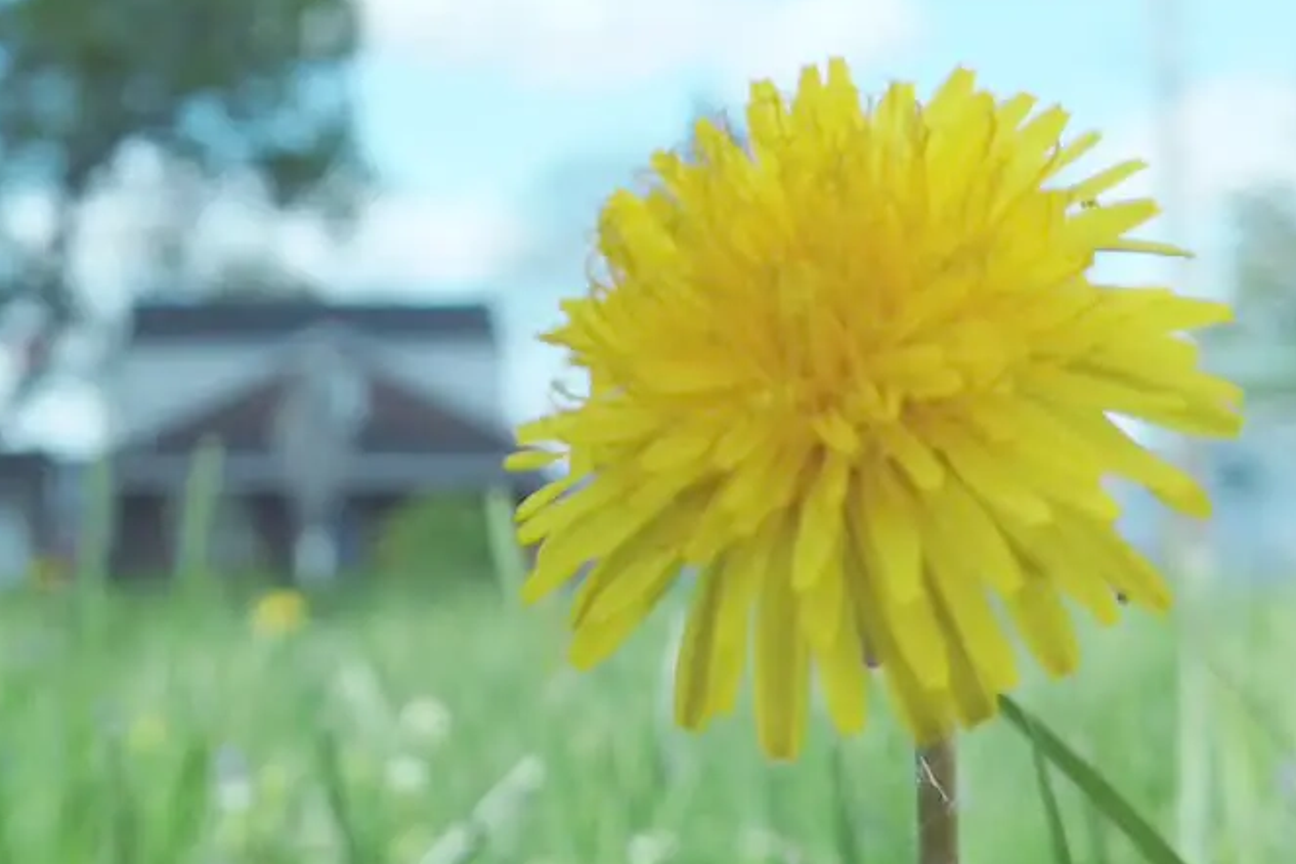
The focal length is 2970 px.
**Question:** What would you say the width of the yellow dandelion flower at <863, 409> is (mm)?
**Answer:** 40

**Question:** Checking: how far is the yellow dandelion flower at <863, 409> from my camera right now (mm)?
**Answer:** 183

